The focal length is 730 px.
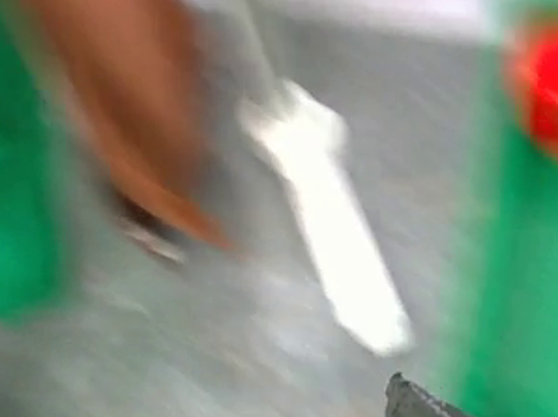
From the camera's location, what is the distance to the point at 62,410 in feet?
1.609

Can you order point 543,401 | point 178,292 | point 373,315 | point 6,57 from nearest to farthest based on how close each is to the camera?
point 543,401
point 373,315
point 178,292
point 6,57

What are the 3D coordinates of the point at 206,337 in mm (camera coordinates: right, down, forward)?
(-50, 90, 503)

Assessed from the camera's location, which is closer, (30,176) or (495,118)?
(495,118)

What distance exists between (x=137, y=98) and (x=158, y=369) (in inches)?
7.27

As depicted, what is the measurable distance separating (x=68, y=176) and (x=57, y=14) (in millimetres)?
236

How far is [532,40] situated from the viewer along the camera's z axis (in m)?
0.513

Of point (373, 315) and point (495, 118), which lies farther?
point (495, 118)

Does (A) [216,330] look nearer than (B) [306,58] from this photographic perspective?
Yes

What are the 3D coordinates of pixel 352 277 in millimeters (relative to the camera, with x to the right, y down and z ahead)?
(47, 46, 481)

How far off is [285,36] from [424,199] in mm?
204

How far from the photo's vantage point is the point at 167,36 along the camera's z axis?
51.8 cm

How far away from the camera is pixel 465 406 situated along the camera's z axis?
42.8 cm

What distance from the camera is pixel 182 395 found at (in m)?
0.482

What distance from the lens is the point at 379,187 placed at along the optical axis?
0.546 m

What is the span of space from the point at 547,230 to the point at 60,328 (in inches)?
13.60

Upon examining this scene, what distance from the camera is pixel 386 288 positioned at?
49.5cm

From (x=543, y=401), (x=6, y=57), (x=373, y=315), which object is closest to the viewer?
(x=543, y=401)

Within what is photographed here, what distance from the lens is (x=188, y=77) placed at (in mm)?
561

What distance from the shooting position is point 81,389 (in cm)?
49.7

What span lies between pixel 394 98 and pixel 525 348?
22.2 centimetres

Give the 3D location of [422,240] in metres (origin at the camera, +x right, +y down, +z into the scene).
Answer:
(0.097, 0.023, 0.516)

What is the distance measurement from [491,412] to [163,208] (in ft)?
0.767
